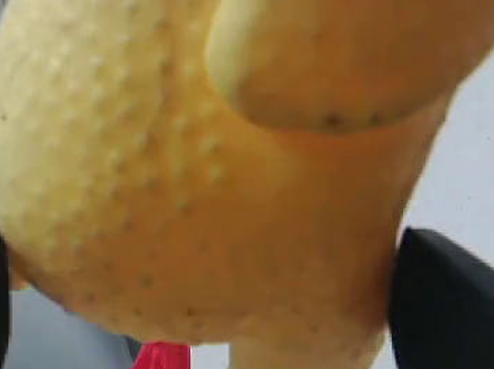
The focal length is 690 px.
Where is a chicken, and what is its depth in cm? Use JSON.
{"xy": [252, 11], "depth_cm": 8.2}
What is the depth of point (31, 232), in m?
0.104
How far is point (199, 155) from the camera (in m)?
0.093
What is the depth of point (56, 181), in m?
0.100
